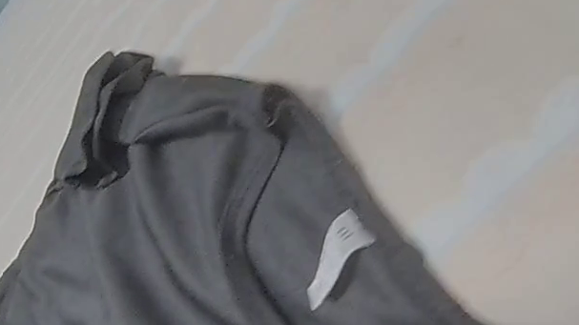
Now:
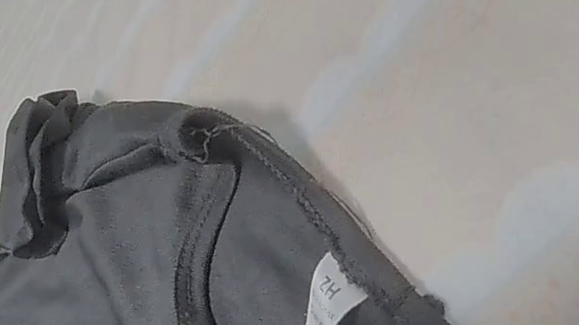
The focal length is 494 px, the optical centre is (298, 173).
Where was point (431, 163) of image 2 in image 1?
[419, 142]
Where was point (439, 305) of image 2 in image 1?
[419, 251]
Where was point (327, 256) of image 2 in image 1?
[346, 212]
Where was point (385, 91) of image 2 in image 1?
[387, 92]
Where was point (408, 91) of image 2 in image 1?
[404, 91]
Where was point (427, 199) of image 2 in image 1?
[416, 168]
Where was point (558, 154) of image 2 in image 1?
[511, 132]
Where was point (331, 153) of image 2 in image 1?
[344, 139]
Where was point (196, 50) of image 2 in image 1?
[233, 61]
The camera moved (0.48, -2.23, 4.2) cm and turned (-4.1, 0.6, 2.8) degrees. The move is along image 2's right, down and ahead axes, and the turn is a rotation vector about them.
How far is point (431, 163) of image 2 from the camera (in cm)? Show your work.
In image 1: (419, 142)
Lens distortion: small
Without the rotation = (419, 142) rotated by (4.1, -0.6, -2.8) degrees = (412, 101)
Parallax in y = 101 - 163 = -62 px
Pixels from centre = 101 - 173 = -72 px
Depth = (focal length × move down - pixels from centre × move ahead) / parallax = (494 × (-2.23) - (-72) × 4.2) / (-62) = (-1101.62 - (-302.4)) / (-62) = -799.22 / (-62) = 12.9 cm
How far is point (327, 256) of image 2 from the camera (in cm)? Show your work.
In image 1: (346, 212)
Lens distortion: small
Without the rotation = (346, 212) rotated by (4.1, -0.6, -2.8) degrees = (342, 174)
Parallax in y = 174 - 256 = -82 px
Pixels from centre = 174 - 173 = 1 px
Depth = (focal length × move down - pixels from centre × move ahead) / parallax = (494 × (-2.23) - 1 × 4.2) / (-82) = (-1101.62 - 4.2) / (-82) = -1105.82 / (-82) = 13.5 cm
